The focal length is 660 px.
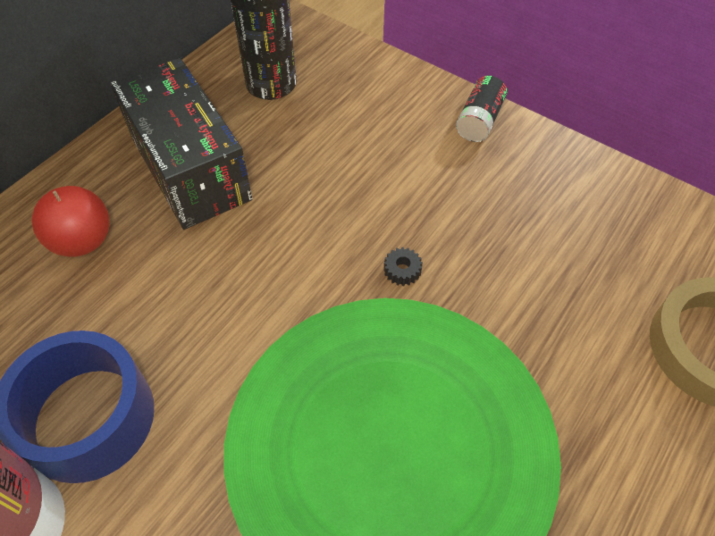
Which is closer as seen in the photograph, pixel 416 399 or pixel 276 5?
pixel 416 399

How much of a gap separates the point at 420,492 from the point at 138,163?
0.397 meters

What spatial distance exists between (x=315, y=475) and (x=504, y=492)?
130mm

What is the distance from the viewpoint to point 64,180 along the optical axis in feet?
2.023

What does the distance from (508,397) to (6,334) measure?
1.294 ft

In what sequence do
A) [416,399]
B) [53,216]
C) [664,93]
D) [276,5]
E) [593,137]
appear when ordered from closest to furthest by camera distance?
[416,399] < [53,216] < [276,5] < [664,93] < [593,137]

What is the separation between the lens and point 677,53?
80.5cm

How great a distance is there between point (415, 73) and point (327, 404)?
15.04 inches

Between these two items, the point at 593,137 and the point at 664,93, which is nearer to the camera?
the point at 664,93

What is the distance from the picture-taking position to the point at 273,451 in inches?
18.30

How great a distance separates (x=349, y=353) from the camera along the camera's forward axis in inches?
20.06

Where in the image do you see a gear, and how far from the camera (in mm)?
[399, 272], 546 mm

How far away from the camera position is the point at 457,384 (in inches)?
19.62

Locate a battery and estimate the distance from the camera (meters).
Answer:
(482, 109), 0.625 meters

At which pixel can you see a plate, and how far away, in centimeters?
(391, 431), 47.9 centimeters

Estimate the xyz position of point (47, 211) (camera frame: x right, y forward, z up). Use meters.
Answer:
(-0.247, 0.528, 0.045)

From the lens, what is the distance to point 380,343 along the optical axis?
513 millimetres

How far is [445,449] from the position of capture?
47.2cm

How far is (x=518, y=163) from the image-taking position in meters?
0.630

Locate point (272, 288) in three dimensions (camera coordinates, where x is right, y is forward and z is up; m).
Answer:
(-0.071, 0.552, -0.017)
